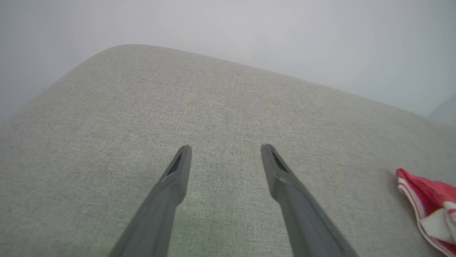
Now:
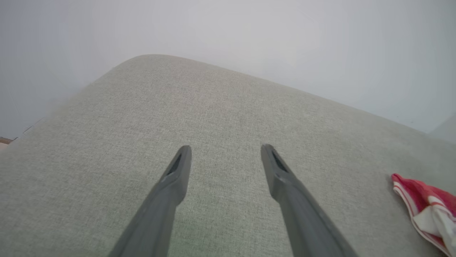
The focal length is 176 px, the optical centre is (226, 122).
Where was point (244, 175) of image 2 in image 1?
[230, 187]
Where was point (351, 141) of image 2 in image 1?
[352, 134]
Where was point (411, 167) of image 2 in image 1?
[418, 160]
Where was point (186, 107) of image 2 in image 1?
[161, 105]
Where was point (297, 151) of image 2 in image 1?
[292, 150]
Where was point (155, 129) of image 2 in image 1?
[122, 135]
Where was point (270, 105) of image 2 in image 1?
[261, 96]
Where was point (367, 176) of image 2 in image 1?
[372, 174]
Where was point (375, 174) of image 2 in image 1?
[381, 170]
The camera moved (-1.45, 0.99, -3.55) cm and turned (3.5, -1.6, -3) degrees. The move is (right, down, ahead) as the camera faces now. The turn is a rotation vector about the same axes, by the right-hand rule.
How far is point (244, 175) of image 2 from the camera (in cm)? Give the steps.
Same point in image 1: (230, 187)
Lens distortion: small
Without the rotation = (230, 187) rotated by (-3.5, 1.6, 3) degrees = (231, 200)
Shift in y = 200 - 175 = 25 px
Pixels from centre = 200 - 122 = 78 px
Depth = (focal length * move down - pixels from centre * move ahead) / shift = (176 * 0.99 - 78 * (-3.55)) / 25 = (174.24 - (-276.9)) / 25 = 451.14 / 25 = 18.0 cm
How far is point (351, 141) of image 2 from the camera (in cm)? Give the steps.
Same point in image 1: (352, 134)
Lens distortion: small
Without the rotation = (352, 134) rotated by (-3.5, 1.6, 3) degrees = (359, 152)
Shift in y = 152 - 141 = 11 px
Pixels from centre = 152 - 122 = 30 px
Depth = (focal length * move down - pixels from centre * move ahead) / shift = (176 * 0.99 - 30 * (-3.55)) / 11 = (174.24 - (-106.5)) / 11 = 280.74 / 11 = 25.5 cm
